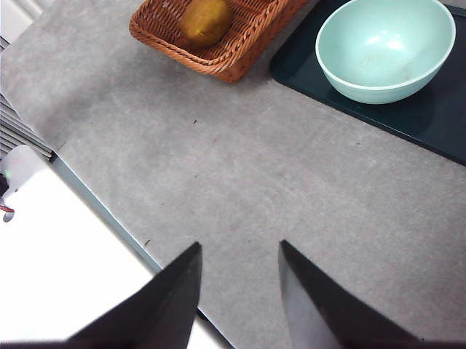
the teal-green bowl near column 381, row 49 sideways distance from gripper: right: 15.3 centimetres
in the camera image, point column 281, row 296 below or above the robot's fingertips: below
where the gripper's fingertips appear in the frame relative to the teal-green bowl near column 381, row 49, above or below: below
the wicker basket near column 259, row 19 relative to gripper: right: 2.3 centimetres, up: 9.9 centimetres, forward: 29.7 centimetres
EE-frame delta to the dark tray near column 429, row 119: right: 18.2 centimetres, up: 0.6 centimetres, forward: 20.9 centimetres
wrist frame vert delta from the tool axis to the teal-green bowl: up: 6.9 centimetres
